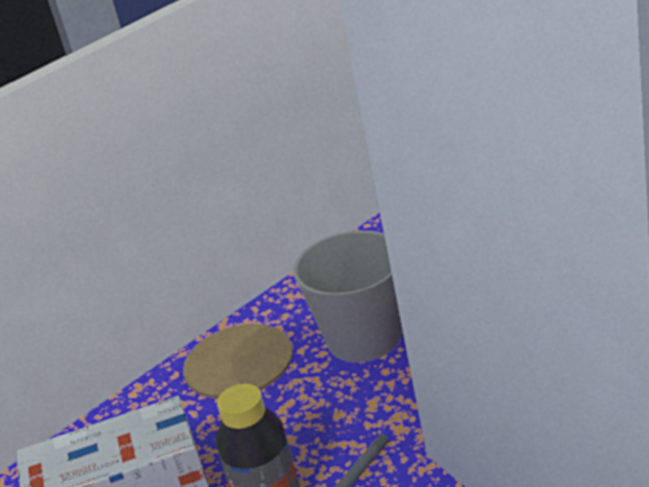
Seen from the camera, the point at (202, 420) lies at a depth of 95.1 cm.
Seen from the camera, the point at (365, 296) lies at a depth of 92.6 cm.
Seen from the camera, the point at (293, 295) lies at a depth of 107.3 cm.
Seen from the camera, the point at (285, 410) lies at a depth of 94.2 cm.
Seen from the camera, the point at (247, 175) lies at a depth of 136.9 cm.
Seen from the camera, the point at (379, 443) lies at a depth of 87.8 cm.
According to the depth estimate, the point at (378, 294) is 93.0 cm from the camera.
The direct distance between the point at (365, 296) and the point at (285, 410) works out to 11.2 cm.
